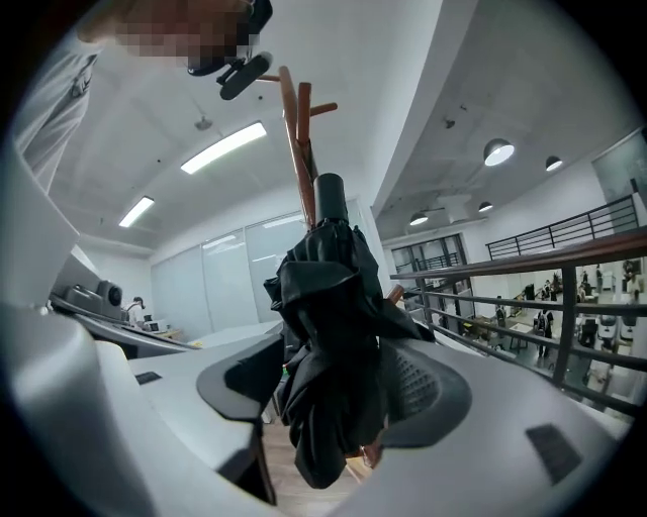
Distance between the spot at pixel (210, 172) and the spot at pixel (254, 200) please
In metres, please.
~1.04 meters

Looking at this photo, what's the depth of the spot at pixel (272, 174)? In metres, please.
~2.73 meters

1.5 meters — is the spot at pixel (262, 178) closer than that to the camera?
No

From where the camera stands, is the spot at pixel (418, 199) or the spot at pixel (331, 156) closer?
The spot at pixel (331, 156)

